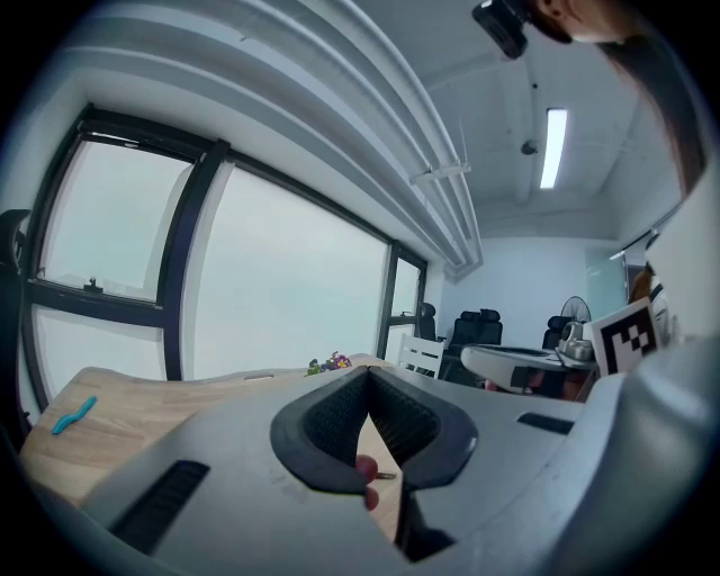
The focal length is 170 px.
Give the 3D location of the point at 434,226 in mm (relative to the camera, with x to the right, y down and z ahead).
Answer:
(820, -671, 1766)

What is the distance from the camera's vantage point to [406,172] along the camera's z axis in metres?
1.013

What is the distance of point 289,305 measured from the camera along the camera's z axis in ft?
3.478

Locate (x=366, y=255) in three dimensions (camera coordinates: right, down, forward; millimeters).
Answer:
(40, -285, 1576)

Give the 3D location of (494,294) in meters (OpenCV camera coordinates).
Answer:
(2.306, 0.140, 2.515)

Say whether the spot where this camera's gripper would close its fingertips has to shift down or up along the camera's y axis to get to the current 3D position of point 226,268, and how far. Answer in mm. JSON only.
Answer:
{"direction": "up", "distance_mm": 150}

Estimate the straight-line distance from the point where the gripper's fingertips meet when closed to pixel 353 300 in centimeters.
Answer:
138.4

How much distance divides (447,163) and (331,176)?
0.718 m

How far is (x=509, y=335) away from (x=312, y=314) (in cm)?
306.1

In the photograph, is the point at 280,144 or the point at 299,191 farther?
the point at 299,191

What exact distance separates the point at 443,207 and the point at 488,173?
5.987ft

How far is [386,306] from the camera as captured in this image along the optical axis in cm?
172.8

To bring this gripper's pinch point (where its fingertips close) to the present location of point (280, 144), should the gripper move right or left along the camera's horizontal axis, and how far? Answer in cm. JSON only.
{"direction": "left", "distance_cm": 40.4}

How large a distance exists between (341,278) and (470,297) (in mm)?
2579

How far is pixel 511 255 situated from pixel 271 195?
351.2cm

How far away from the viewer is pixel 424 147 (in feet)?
2.678

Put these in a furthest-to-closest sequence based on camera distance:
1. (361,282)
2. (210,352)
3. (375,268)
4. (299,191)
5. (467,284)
(467,284)
(375,268)
(361,282)
(299,191)
(210,352)

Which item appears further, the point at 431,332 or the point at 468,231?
the point at 468,231

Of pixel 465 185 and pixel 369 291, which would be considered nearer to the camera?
pixel 465 185

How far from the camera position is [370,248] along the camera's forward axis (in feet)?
5.295

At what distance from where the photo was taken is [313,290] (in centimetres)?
118.9

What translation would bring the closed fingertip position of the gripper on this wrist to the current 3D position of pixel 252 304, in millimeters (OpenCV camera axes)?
(-646, 53, 778)

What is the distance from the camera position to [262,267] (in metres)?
0.919

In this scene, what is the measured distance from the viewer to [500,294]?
8.040ft

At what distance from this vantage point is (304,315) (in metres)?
1.146

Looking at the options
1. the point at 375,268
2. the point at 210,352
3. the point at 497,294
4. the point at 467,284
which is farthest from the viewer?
the point at 467,284

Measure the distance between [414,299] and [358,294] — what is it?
1.146m
